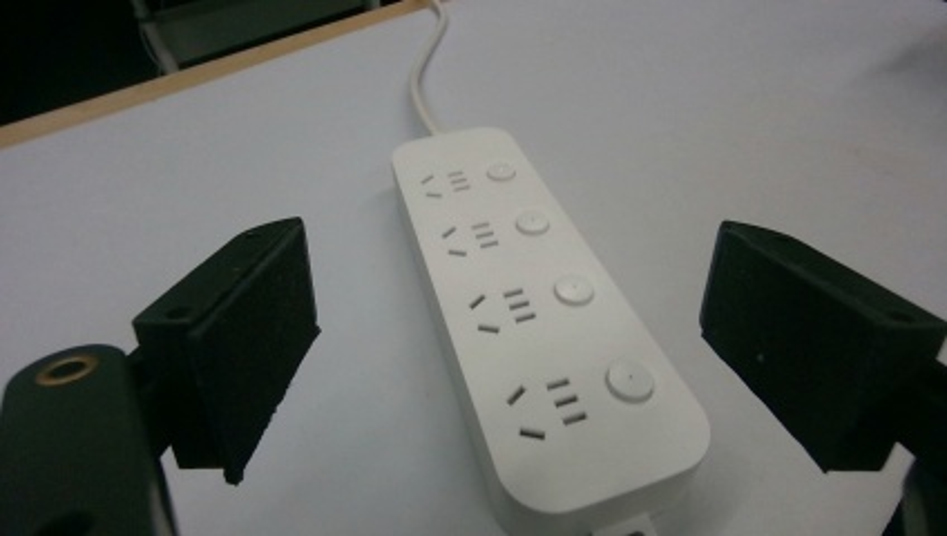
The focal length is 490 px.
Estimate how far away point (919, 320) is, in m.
0.066
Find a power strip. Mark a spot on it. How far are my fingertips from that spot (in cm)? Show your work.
Where the fingertips would meet: pixel (516, 276), depth ≈ 11.2 cm
Power strip: pixel (590, 429), depth ≈ 14.8 cm
Forward = object depth − fingertip depth = 14.8 − 11.2 = 3.6 cm
Right of the fingertips ≈ 2.6 cm
Down from the fingertips ≈ 4.8 cm
Total distance = √(forward² + right² + down²) = √(3.6² + 2.6² + 4.8²) = 6.5 cm
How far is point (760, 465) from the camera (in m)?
0.165
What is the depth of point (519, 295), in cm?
18.8
